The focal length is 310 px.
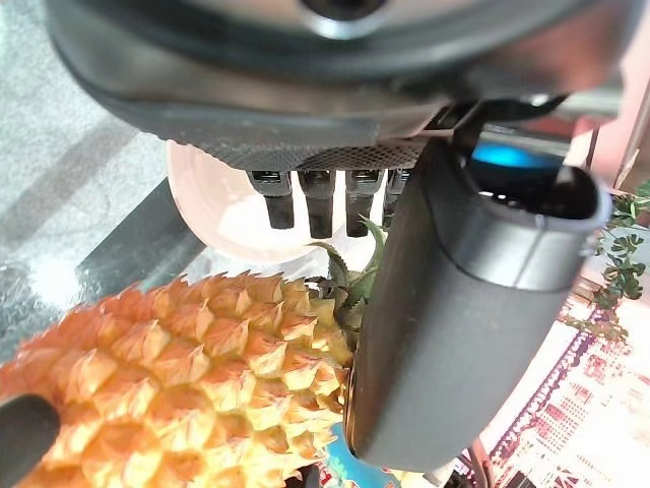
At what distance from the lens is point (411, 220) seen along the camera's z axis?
63 millimetres

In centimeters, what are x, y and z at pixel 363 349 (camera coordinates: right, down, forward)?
(0.7, 2.8, 9.3)

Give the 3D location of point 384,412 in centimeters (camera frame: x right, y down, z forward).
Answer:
(1.2, 4.3, 8.6)

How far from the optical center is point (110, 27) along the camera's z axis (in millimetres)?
40

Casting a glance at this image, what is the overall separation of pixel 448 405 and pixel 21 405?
0.13m

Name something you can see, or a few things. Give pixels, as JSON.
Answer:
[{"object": "pale round plate", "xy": [229, 218]}]

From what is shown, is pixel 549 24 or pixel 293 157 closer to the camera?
pixel 549 24

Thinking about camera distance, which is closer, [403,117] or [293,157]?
[403,117]

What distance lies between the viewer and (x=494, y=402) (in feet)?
0.24

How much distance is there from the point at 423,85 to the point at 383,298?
4.6 cm

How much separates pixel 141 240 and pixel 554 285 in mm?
309

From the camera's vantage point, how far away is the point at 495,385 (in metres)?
0.07

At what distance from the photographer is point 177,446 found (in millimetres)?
108

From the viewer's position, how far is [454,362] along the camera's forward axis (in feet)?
0.21

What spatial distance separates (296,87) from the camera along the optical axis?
0.154ft

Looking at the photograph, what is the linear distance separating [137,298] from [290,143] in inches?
4.51

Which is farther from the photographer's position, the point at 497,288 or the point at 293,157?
the point at 293,157

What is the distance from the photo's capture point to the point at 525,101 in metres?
0.05
